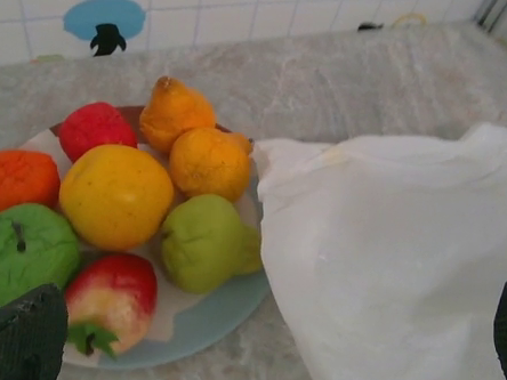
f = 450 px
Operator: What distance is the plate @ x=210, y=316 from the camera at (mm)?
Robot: 337 millimeters.
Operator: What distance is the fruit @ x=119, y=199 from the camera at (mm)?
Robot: 307 millimeters.
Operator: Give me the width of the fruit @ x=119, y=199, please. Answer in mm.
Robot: My estimate is 76 millimeters.
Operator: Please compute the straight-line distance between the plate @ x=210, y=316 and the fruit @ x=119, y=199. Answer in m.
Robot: It comes to 0.113 meters.
